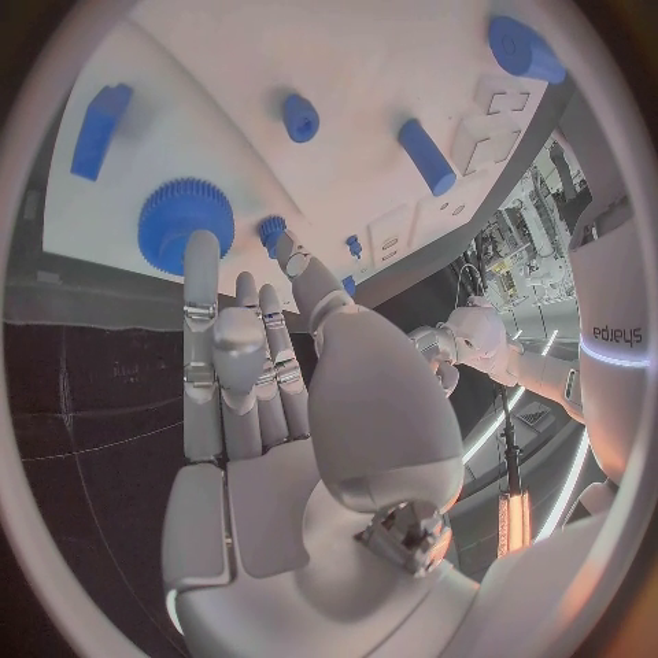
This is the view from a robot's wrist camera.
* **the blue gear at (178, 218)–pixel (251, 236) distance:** 6.9 centimetres.
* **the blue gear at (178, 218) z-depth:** 7.3 centimetres.
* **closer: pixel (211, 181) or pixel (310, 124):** Pixel (310, 124).
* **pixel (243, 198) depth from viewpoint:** 10.3 centimetres.
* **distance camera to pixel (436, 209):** 19.2 centimetres.
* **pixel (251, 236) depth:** 13.8 centimetres.
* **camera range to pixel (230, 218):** 9.8 centimetres.
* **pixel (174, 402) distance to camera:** 56.2 centimetres.
